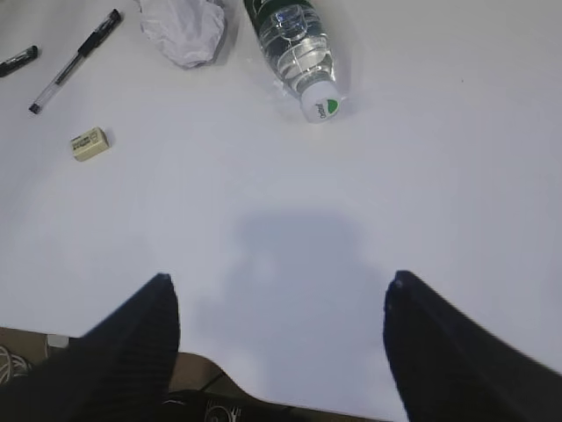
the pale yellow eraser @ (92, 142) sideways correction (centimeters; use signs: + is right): -17
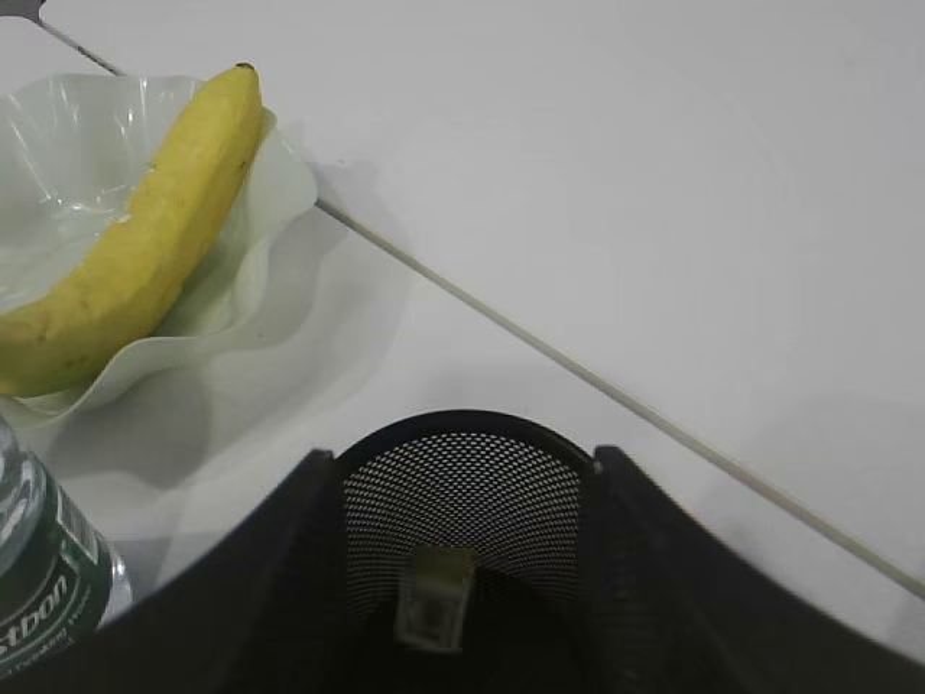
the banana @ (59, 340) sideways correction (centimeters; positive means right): -15
